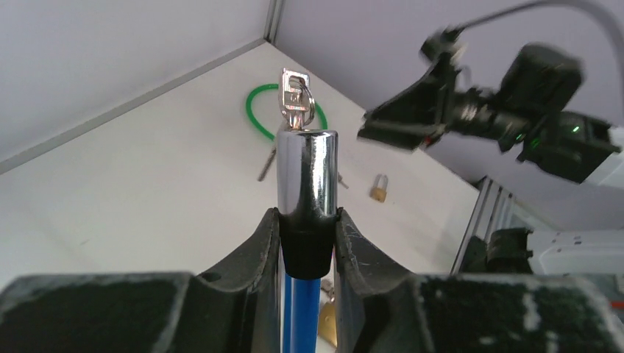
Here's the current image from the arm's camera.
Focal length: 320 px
Input: Okay, pixel x=342, y=189 versus pixel x=307, y=139: which one's closer to the camera? Format: JSON
Output: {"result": "pixel x=307, y=139"}
Input: Find the depth of pixel x=469, y=207. I need it in meters. Format: JSON
Output: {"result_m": 0.760}
Input: Does pixel x=273, y=304 lie farther from the camera than pixel x=468, y=213? Format: JSON
Output: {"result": false}
Input: Pixel x=559, y=79 or pixel x=98, y=84: which one is farther away from the camera? Format: JSON
Output: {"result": "pixel x=98, y=84"}
